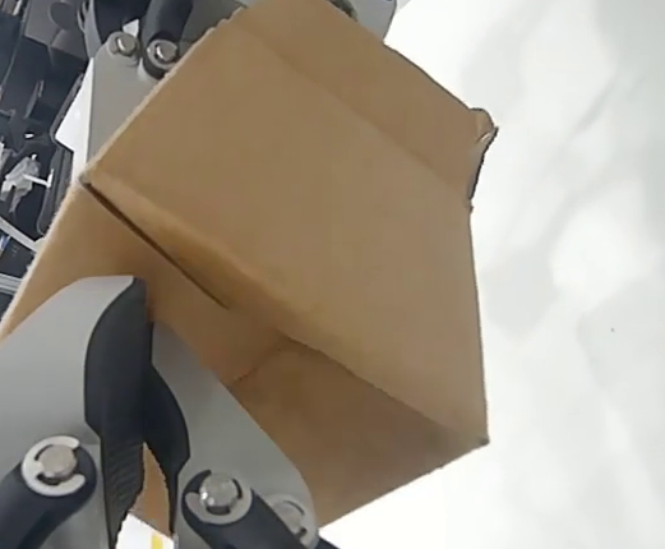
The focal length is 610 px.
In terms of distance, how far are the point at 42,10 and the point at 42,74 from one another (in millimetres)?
439

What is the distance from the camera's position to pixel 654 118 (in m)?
0.38

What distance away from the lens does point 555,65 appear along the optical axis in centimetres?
44.3

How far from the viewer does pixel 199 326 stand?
16.3cm

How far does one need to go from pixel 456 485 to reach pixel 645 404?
0.12m

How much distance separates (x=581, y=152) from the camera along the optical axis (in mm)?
412

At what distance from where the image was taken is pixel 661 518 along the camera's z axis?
0.32 meters

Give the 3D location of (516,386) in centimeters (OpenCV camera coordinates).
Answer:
(10.5, 6.6, 39.9)

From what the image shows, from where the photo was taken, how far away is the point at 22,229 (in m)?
3.12

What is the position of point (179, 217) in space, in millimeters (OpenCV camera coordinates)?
(-36, -14, 148)

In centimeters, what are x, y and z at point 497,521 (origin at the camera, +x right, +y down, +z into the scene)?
(9.4, 14.3, 38.1)

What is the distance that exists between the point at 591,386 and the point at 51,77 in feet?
14.53

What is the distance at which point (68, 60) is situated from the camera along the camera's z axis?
401.6cm

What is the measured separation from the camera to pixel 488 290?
0.43 m

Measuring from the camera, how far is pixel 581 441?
1.185 ft

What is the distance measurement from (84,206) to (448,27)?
446mm
